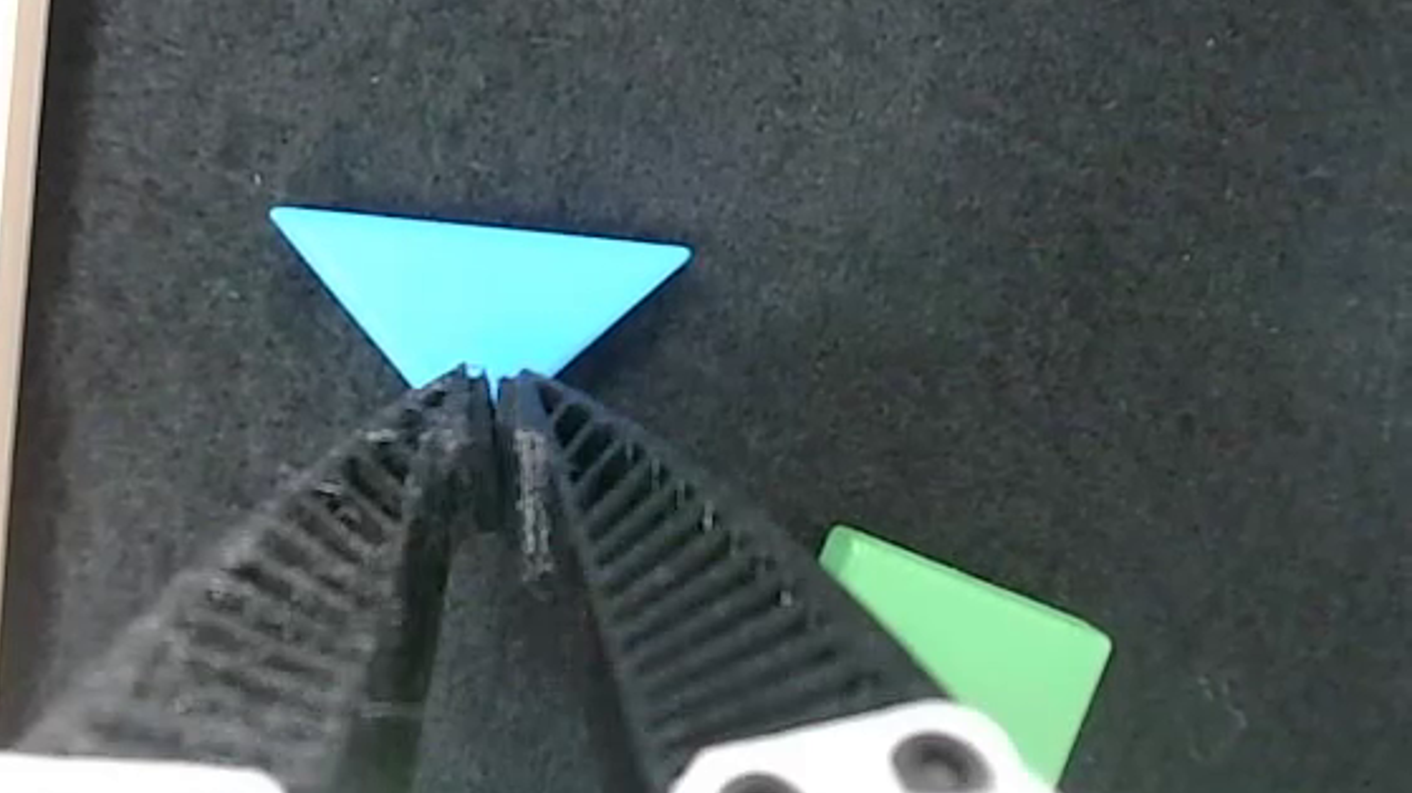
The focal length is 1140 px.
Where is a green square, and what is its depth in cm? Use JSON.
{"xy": [1021, 660], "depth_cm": 13.9}
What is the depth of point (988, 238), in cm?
14.7
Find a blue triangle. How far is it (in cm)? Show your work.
Location: (448, 294)
Opposite edges: (467, 362), (480, 227)
Apparent size = √((480 - 467)² + (362 - 227)²) = 136 px
Actual size ≈ 1.6 cm
Depth = focal length × actual size / apparent size = 1140 × 1.6 / 136 = 13.4 cm
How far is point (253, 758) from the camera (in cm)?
7.9
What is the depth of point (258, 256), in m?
0.14
